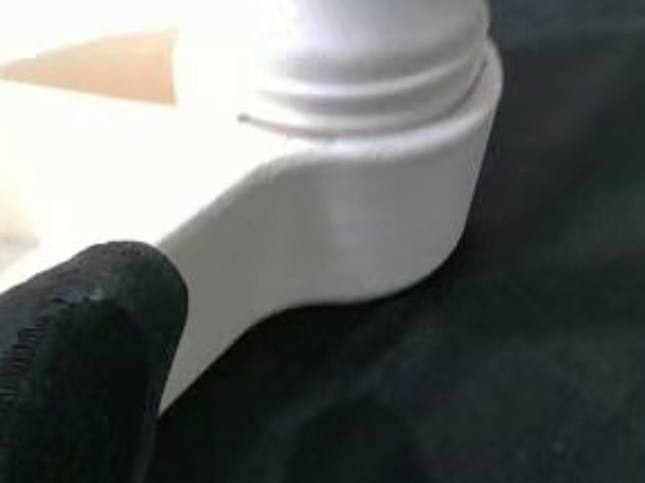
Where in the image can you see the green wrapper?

can't see any green wrapper

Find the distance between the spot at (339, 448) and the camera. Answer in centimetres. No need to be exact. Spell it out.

fifteen centimetres

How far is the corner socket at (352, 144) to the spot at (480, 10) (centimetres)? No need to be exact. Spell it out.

three centimetres

